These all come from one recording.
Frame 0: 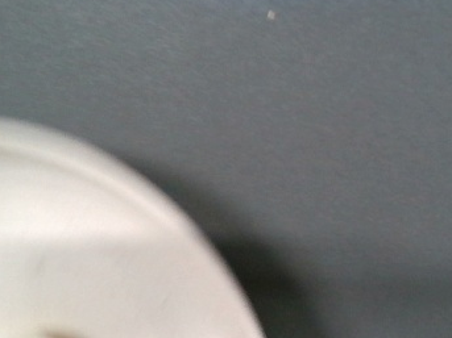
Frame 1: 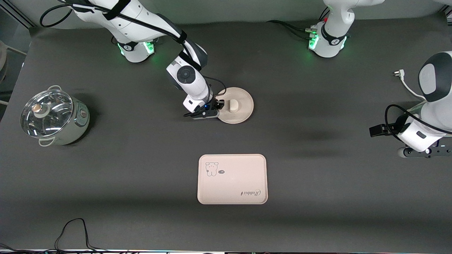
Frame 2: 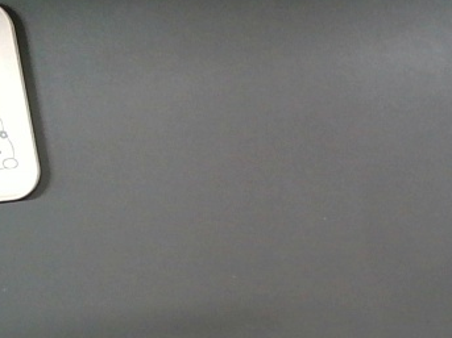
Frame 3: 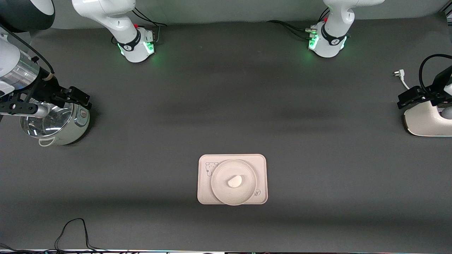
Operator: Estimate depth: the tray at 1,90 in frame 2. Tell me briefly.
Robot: The depth is 63.2 cm.
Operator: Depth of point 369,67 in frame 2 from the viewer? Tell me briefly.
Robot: Estimated at 55.4 cm.
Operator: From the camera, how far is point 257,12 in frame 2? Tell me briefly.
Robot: The depth is 57.5 cm.
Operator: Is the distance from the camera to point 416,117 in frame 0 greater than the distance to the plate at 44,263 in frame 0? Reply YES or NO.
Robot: NO.
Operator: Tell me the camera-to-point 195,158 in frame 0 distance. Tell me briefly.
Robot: That's 16.8 cm.
